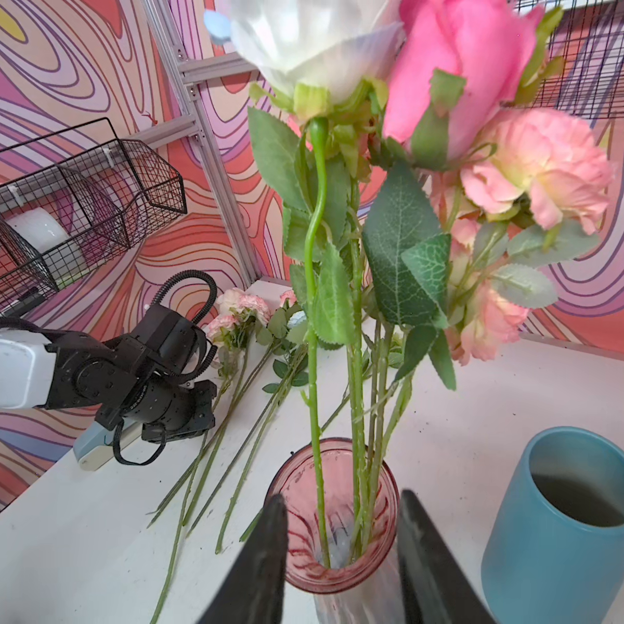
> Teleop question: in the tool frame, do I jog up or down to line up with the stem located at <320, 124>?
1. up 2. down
1.
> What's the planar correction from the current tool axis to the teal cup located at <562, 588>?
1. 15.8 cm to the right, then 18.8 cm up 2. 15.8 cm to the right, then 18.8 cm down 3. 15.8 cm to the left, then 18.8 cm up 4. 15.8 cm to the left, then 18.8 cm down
2.
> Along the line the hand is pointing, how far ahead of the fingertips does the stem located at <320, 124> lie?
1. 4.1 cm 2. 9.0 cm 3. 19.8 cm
2.
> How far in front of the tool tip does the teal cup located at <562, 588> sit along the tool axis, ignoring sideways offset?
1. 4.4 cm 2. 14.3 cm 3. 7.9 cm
3.
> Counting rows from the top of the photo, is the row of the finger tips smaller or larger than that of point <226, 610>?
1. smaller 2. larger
1.
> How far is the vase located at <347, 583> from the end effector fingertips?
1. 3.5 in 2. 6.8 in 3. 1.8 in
2.
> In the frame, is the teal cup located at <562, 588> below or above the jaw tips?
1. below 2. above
1.
